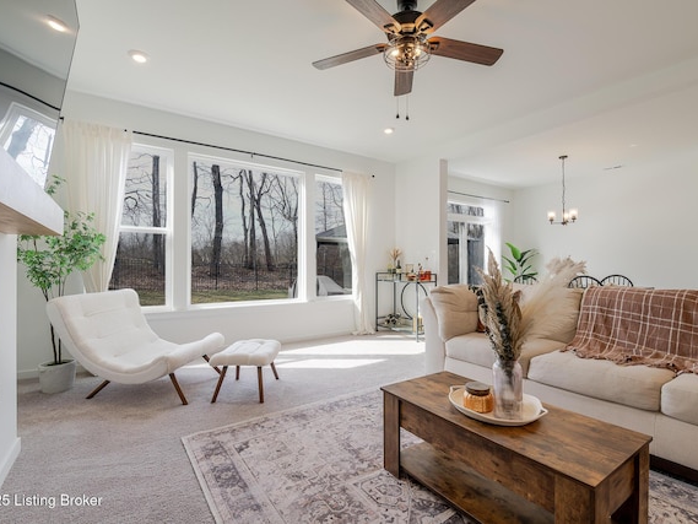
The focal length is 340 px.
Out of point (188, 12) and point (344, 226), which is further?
point (344, 226)

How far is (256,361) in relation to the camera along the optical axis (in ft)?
8.55

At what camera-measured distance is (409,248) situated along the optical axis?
5.42 metres

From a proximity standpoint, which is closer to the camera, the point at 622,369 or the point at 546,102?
the point at 622,369

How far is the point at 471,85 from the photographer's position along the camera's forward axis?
3.19 metres

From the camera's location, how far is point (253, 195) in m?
4.50

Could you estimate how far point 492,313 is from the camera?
4.38ft

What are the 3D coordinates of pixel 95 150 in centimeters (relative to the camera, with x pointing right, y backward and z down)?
(-243, -336, -107)

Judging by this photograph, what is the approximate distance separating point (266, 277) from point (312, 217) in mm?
1039

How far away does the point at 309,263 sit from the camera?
4823 millimetres

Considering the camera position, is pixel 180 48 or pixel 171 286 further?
pixel 171 286

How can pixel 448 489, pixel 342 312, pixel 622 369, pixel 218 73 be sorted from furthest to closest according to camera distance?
pixel 342 312
pixel 218 73
pixel 622 369
pixel 448 489

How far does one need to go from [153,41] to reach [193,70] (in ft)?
1.32

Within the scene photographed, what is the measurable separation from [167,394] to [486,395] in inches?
97.4

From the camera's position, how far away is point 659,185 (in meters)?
5.32

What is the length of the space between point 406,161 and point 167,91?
3.43 m

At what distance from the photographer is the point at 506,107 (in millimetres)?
3640

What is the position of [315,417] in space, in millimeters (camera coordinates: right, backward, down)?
(-220, -2320, 1051)

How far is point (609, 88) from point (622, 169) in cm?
336

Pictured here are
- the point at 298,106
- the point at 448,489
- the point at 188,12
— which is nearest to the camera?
the point at 448,489

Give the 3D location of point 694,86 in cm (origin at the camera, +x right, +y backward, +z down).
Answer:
(300, -290, -152)

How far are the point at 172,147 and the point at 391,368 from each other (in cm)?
335

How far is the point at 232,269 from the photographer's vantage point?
4338 millimetres
